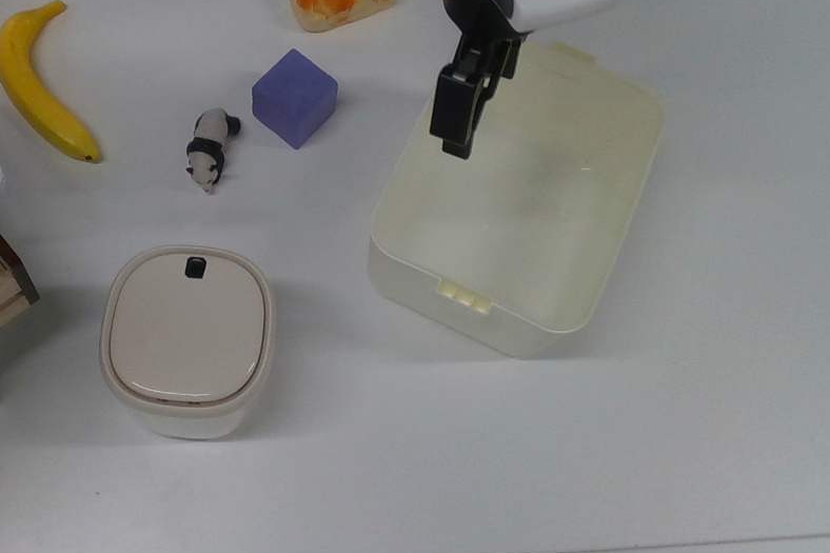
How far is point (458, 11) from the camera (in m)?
0.627
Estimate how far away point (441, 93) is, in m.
0.640
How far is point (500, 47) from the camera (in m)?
0.655
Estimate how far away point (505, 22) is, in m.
0.613
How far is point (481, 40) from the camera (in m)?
0.630
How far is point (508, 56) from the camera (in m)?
0.655
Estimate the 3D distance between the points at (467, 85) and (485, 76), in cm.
4.6
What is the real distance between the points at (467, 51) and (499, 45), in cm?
2.6
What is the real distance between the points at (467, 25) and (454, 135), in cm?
7.9
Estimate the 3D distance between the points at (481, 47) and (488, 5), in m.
0.037
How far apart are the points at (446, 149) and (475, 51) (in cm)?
9.2
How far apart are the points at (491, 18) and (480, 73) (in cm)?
5.0
